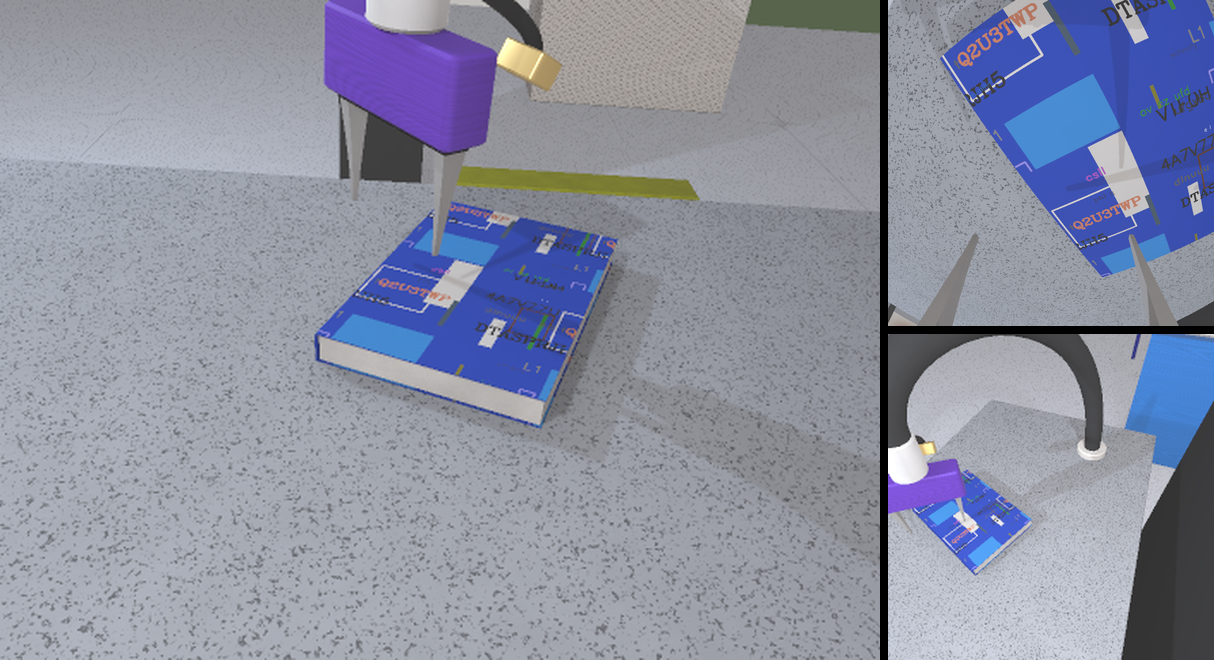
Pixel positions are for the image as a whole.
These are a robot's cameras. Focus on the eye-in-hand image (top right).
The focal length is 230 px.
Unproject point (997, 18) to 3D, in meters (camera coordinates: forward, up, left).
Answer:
(0.113, 0.085, 0.033)

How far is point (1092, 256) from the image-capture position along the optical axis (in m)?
0.201

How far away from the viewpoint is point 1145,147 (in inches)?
5.68

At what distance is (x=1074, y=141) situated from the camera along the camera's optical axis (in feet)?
0.483

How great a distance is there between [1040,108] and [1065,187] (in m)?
0.061

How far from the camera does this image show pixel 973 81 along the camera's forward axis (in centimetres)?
13.3

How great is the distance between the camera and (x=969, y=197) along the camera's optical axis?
0.210 m

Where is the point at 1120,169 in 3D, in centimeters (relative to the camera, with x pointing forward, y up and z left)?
(15.4, -0.5, -4.9)

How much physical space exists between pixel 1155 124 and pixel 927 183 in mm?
212

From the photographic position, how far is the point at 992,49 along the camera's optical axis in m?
0.122

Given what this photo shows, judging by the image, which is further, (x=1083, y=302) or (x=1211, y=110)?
(x=1083, y=302)

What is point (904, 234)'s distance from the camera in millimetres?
256

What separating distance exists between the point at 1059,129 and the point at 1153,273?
234mm

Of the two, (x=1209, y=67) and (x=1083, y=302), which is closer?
(x=1209, y=67)

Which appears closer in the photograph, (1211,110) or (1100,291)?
(1211,110)

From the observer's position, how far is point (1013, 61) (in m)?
0.125

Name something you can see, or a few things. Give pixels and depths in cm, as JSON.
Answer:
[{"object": "book", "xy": [1112, 118], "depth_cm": 13.7}]

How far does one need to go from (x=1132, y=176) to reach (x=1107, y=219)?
0.044 meters
